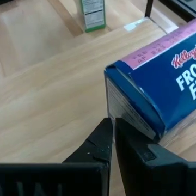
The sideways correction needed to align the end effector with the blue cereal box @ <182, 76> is 28 millimetres to the right.
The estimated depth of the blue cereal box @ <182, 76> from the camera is 82 millimetres.
